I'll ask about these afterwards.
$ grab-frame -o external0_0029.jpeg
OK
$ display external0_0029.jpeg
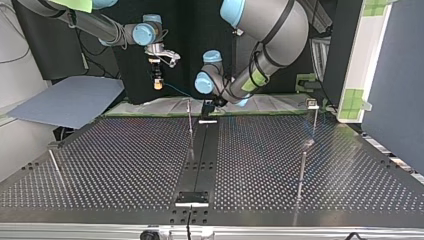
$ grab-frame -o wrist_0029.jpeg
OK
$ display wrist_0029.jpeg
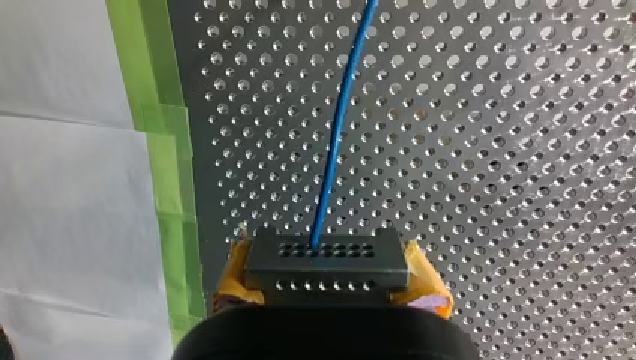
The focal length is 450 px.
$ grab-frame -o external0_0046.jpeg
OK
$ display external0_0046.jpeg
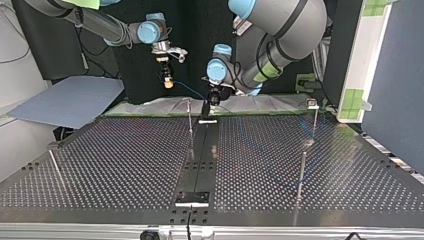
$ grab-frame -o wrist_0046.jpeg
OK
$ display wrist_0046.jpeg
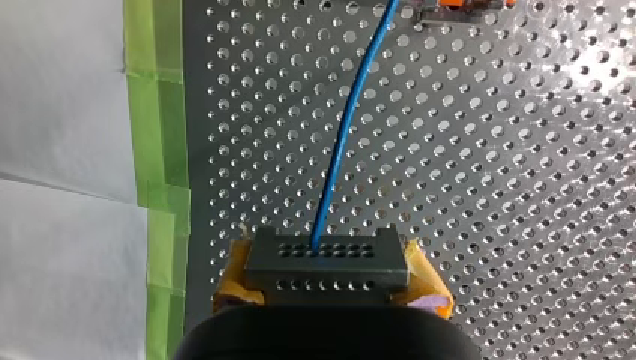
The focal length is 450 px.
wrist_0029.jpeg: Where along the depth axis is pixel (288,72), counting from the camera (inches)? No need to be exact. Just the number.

14

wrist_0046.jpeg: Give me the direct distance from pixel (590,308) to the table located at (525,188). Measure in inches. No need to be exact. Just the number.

5

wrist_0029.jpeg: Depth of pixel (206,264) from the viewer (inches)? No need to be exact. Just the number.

18

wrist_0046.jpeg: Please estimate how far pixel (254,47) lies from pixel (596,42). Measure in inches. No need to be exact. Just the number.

10

